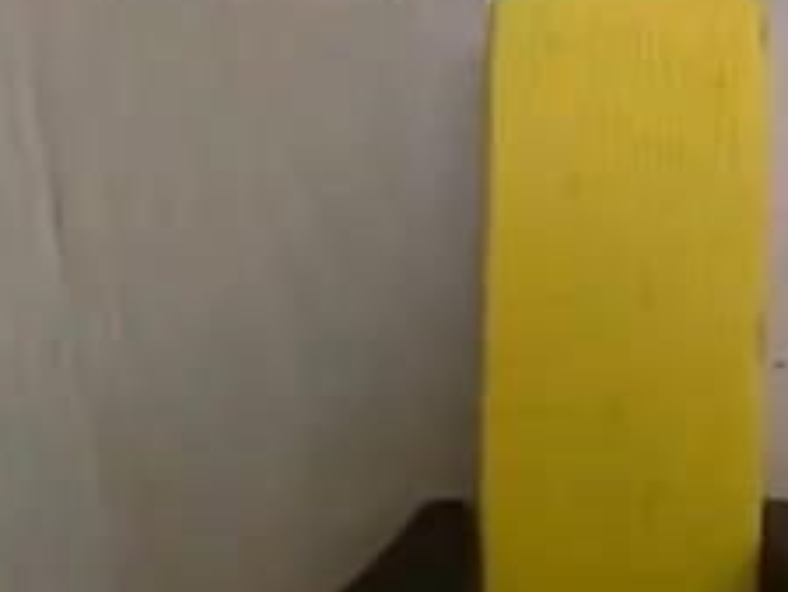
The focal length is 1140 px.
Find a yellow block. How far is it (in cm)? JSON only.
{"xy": [625, 68], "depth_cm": 9.0}
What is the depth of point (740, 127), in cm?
8.9
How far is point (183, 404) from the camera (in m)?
0.108
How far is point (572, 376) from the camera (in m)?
0.090
